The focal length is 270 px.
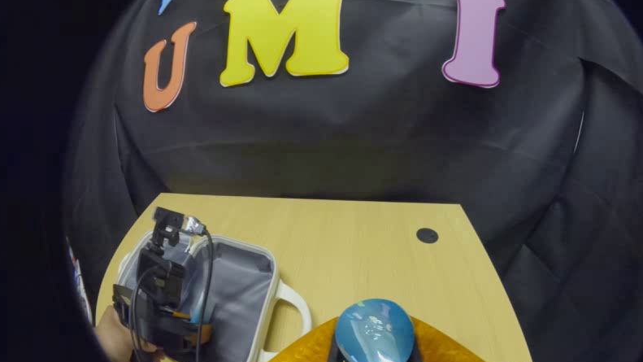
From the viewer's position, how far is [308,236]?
0.605m

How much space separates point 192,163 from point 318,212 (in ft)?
1.411

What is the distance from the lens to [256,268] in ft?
1.514

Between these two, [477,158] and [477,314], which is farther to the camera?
[477,158]

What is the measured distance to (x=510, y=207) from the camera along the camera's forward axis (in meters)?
0.690

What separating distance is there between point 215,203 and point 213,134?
230mm

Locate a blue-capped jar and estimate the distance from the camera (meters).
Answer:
(375, 336), 0.092 meters

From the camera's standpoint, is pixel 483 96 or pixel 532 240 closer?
pixel 483 96

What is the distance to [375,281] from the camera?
471 mm

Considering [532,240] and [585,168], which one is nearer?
[585,168]

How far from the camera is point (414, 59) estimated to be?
0.548 metres

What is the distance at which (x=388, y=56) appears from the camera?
1.828 ft

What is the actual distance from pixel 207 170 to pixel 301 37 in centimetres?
49.0

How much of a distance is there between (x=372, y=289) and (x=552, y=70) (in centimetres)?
80.6

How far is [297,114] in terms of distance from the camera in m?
0.658

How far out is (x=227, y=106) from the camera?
66.5 cm

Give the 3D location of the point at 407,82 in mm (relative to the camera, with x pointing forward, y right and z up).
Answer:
(577, 191, 274)

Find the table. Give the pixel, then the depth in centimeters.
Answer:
(356, 247), 56.2 centimeters

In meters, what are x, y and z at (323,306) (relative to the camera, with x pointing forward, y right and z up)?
(0.423, -0.004, -0.246)
